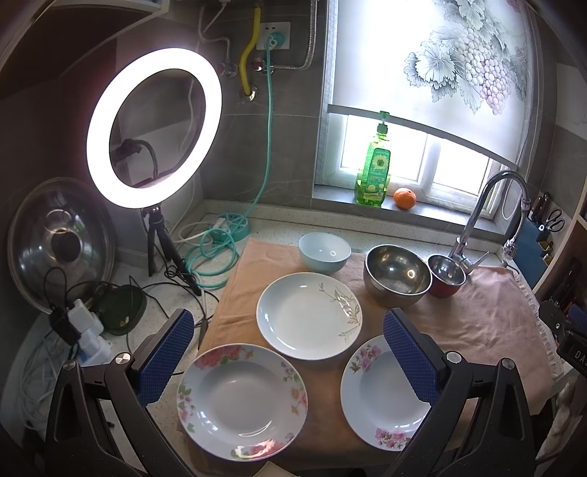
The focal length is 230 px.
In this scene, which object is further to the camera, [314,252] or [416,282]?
[314,252]

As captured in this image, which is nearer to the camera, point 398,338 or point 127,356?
point 127,356

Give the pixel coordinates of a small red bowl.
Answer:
[446, 276]

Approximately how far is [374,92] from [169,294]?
0.746 meters

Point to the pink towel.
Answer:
(477, 323)

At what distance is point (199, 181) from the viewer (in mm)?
664

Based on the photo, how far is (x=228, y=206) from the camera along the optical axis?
2.328 ft

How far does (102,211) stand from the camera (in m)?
0.427

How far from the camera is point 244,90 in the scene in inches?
18.64

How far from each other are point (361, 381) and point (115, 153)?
0.562 m

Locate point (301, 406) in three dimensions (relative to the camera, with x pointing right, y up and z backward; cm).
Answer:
(1.6, -21.4, -24.2)

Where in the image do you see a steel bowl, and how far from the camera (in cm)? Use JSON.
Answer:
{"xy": [396, 275], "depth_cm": 43.9}

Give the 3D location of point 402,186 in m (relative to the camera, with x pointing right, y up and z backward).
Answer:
(0.396, 0.201, -0.703)

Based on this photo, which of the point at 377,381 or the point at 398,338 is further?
the point at 377,381

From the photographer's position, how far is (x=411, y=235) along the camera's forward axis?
2.176 feet

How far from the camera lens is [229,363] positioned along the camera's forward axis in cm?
29.6

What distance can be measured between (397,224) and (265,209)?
16.64 inches

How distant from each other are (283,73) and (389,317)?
594mm

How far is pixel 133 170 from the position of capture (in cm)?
35.7

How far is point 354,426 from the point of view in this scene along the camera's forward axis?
21.7 cm

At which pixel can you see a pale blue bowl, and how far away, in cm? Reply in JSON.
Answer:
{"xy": [324, 252], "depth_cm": 49.8}
